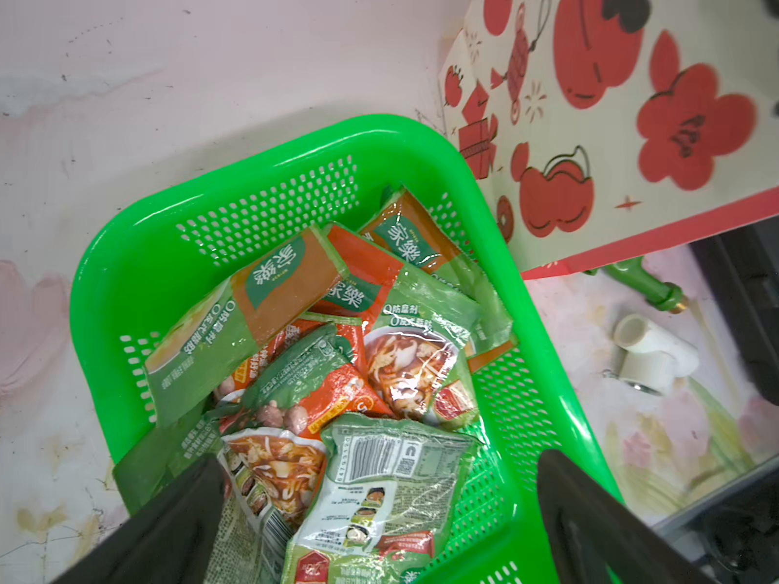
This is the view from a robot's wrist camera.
> To get to the packet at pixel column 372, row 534, must the green basket at pixel column 190, row 234 move right or left in the picture?
Right.
> The green basket at pixel column 190, row 234 is the goal: which vertical direction on screen gets the packet there?
Up.
